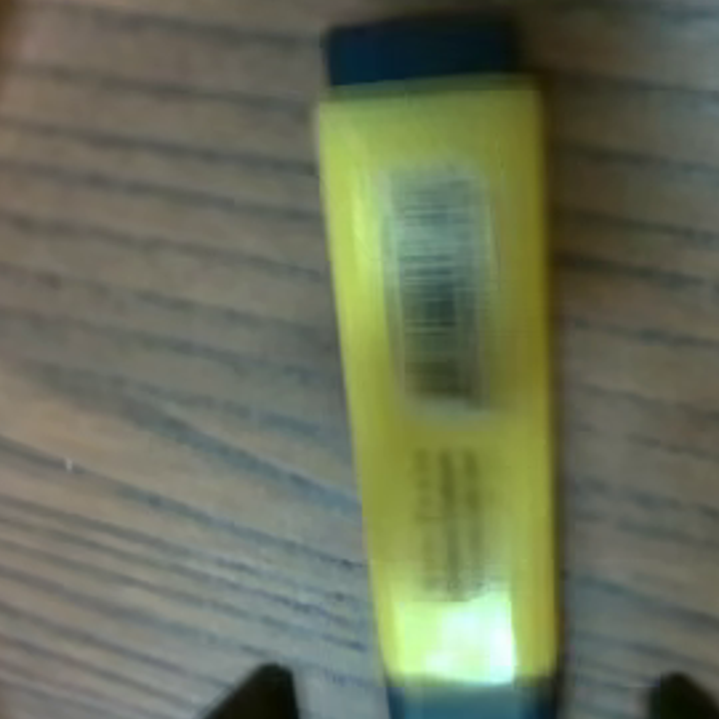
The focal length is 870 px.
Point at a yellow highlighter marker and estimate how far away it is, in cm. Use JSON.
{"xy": [432, 110], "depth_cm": 8.6}
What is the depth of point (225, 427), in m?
0.125
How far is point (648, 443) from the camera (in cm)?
12.0
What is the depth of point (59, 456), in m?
0.129
